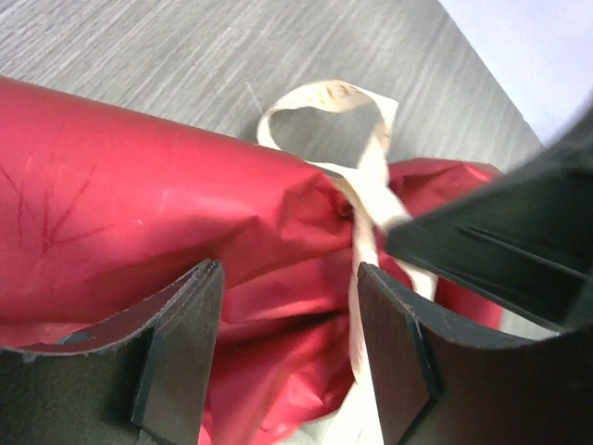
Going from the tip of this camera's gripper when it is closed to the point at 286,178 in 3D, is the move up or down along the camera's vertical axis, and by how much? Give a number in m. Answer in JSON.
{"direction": "up", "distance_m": 0.037}

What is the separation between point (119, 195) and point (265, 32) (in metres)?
0.175

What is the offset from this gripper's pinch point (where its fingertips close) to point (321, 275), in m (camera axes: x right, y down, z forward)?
(0.016, 0.008, 0.037)

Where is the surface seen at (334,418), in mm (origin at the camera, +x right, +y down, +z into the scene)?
(20, 101, 188)

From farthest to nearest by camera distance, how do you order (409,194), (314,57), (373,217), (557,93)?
(557,93)
(314,57)
(409,194)
(373,217)

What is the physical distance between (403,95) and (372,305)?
0.790 ft

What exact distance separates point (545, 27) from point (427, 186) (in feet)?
0.982

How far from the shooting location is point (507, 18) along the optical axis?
38.1 centimetres

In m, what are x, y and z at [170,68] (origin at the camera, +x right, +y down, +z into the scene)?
(-0.073, -0.089, 0.206)

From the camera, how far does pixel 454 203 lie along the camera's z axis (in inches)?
6.23

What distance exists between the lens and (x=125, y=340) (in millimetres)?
67

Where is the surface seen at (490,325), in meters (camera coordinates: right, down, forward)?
(0.115, 0.060, 0.214)

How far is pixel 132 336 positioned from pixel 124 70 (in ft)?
0.561

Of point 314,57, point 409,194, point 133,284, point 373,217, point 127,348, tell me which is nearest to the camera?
point 127,348

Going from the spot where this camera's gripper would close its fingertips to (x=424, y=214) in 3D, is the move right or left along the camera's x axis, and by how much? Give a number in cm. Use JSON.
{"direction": "right", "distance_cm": 6.2}

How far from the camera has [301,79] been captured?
254 millimetres

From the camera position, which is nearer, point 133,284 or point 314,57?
point 133,284

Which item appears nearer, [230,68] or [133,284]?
[133,284]

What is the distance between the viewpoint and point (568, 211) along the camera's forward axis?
0.136 metres

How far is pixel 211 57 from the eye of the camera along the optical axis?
8.68 inches

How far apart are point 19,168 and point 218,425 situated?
0.437 feet

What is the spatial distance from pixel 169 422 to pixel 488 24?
0.463 metres

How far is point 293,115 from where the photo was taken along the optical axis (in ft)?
0.811

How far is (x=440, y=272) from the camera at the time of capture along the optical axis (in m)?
0.166

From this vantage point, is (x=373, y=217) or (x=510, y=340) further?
(x=373, y=217)

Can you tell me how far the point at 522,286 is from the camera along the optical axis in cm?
15.0

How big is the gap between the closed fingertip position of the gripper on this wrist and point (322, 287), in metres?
0.043
